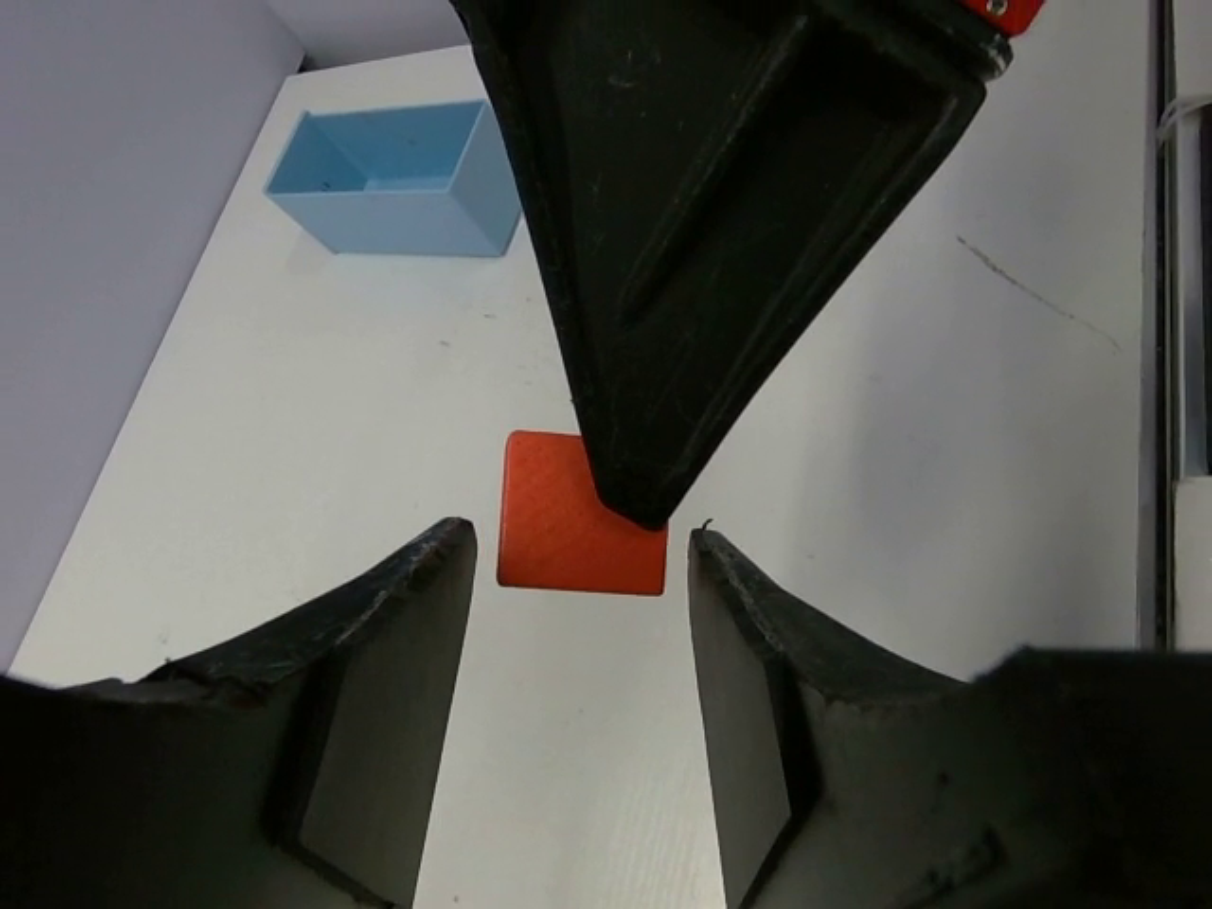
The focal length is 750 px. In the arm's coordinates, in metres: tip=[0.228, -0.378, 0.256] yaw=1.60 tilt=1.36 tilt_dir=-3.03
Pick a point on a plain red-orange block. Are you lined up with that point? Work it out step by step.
Plain red-orange block: at (565, 540)
Spot straight below the gripper: (575, 544)
Offset right in the image ~ 0.005 m
Offset up in the image ~ -0.005 m
Image right, in the arm's axes = (cos(yaw), sin(yaw)) = (cos(1.60), sin(1.60)) = (-0.029, 1.000)
Image up, in the arm's axes = (-sin(yaw), cos(yaw)) = (-1.000, -0.029)
Move = offset right * image right + offset up * image up = 0.005 * (-0.029, 1.000) + (-0.005) * (-1.000, -0.029) = (0.005, 0.005) m
New position = tip + move = (0.228, -0.378) + (0.005, 0.005) = (0.233, -0.373) m
Distance to move = sqrt(0.005**2 + 0.005**2) = 0.007 m
Lined up (within 0.02 m)? 0.007 < 0.02, so yes
